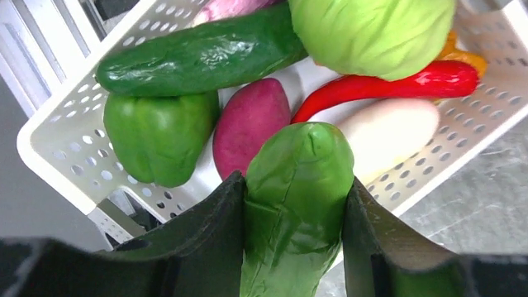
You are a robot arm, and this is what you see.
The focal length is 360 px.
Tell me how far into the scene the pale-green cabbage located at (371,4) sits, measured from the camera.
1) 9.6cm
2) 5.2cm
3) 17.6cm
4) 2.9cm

3

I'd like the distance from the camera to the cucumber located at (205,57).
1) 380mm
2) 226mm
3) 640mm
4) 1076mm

2

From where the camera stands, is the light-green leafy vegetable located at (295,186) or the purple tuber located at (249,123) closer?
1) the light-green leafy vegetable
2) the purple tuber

1

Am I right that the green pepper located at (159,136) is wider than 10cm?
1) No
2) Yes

1

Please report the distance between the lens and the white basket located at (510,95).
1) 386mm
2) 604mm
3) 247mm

3

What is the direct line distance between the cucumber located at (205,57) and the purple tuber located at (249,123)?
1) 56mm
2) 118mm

1

